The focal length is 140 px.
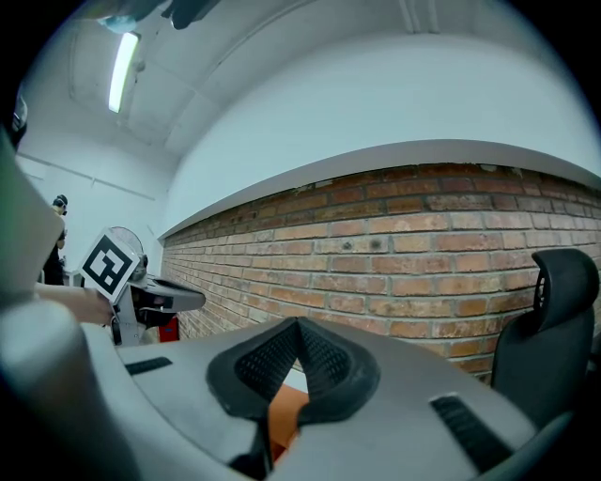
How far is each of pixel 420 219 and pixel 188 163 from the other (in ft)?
7.016

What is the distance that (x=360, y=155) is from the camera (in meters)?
0.323

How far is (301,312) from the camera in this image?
44.7 cm

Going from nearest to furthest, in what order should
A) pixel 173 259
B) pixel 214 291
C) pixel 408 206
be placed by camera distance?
pixel 408 206 < pixel 214 291 < pixel 173 259

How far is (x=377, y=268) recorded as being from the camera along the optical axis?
363 millimetres

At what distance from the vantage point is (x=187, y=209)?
0.907m

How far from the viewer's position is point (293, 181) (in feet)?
1.542

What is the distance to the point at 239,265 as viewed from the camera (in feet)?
2.135

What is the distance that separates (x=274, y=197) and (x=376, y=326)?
0.612 meters

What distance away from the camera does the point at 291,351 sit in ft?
0.314

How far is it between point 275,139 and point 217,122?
1.288 m

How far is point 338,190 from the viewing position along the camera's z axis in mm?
466

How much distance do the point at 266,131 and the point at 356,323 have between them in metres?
0.800

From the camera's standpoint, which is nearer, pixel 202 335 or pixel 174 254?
pixel 202 335

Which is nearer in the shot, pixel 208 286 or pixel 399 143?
pixel 399 143

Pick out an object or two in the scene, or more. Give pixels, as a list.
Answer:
- box (282,413)

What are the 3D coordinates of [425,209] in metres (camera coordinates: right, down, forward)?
(0.349, -0.089, 0.317)

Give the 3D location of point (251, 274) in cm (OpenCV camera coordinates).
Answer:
(-22.0, 14.6, 60.0)
